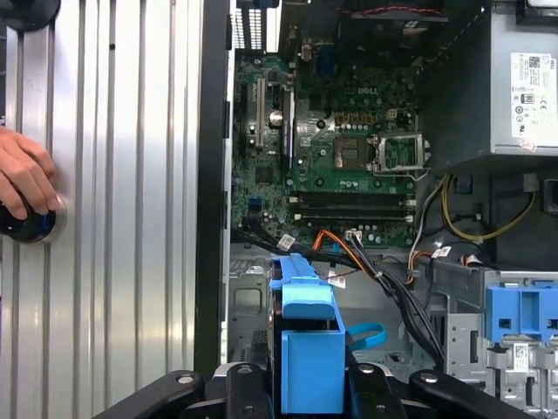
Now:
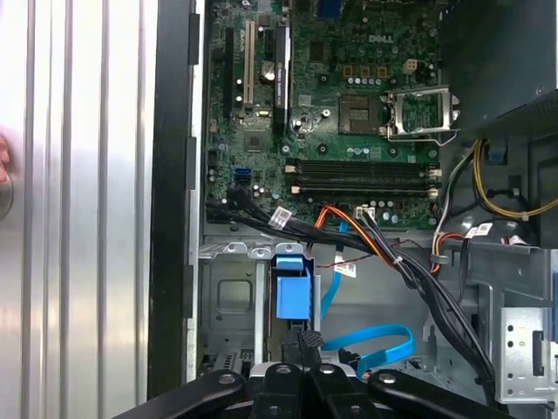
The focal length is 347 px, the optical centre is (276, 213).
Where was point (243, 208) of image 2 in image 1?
[256, 232]
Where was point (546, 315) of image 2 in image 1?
[480, 319]
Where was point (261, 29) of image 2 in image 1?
[270, 84]
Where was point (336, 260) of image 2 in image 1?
[330, 274]
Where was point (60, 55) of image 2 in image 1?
[104, 102]
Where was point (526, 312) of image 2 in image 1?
[466, 317]
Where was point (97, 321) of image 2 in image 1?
[134, 322]
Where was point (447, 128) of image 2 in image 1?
[421, 167]
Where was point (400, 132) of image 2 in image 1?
[383, 168]
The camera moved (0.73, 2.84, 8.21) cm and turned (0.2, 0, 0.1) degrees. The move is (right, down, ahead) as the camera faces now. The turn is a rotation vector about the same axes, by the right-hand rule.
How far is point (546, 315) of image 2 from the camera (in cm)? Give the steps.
In image 1: (480, 319)
Lens distortion: small
With the camera's turn undone = (480, 319) rotated by (-0.2, 0, -0.1) degrees = (480, 320)
Shift in x = 480 - 546 = -66 px
Pixels from centre = 480 - 276 = 204 px
Depth = (focal length * move right - pixels from centre * move ahead) / shift = (347 * 0.73 - 204 * 8.21) / (-66) = (253.31 - 1674.84) / (-66) = -1421.53 / (-66) = 21.5 cm
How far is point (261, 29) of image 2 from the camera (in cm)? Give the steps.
In image 1: (270, 84)
Lens distortion: small
With the camera's turn undone = (270, 84) rotated by (-0.2, 0, -0.1) degrees = (270, 85)
Shift in y = 85 - 29 = 56 px
Pixels from centre = 85 - 213 = -128 px
Depth = (focal length * move down - pixels from centre * move ahead) / shift = (347 * 2.84 - (-128) * 8.21) / 56 = (985.48 - (-1050.88)) / 56 = 2036.36 / 56 = 36.4 cm
